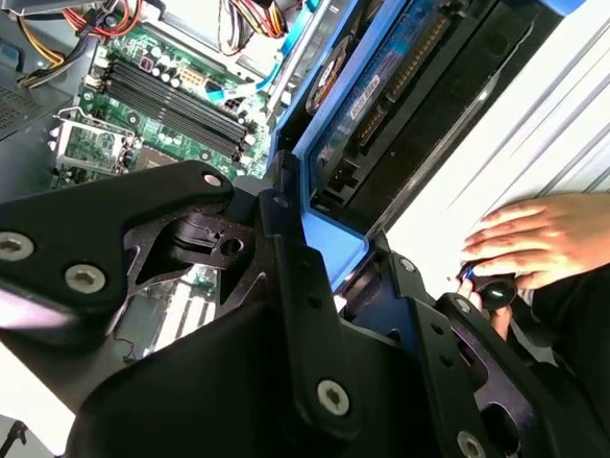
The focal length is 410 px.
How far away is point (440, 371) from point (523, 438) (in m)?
0.03

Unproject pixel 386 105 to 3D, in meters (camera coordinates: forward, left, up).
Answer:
(0.123, -0.024, 0.037)

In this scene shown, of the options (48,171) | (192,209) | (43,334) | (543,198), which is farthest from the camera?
(543,198)

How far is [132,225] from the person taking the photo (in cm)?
8.2

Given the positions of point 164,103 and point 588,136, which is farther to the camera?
point 588,136

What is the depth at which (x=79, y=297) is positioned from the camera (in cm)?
6.3

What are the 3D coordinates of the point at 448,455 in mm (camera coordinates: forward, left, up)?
(67, -23, -36)

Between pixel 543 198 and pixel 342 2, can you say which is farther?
pixel 543 198

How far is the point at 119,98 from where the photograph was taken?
37.3 cm

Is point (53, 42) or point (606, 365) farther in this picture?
point (606, 365)

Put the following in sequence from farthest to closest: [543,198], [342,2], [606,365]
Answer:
[606,365] > [543,198] > [342,2]

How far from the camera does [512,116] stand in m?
0.40

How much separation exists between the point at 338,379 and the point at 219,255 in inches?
2.05

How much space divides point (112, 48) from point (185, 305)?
0.28m

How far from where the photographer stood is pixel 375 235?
14.1 cm

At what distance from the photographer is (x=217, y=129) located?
1.278 ft

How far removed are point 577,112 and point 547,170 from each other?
0.06 metres

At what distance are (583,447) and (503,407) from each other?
1.6 centimetres

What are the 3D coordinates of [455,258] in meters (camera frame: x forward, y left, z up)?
(0.498, -0.180, -0.035)

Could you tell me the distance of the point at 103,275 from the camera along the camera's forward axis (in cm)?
6.9

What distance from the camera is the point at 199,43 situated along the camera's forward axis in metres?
0.36

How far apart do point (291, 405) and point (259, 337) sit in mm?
18

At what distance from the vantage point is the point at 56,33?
356 millimetres
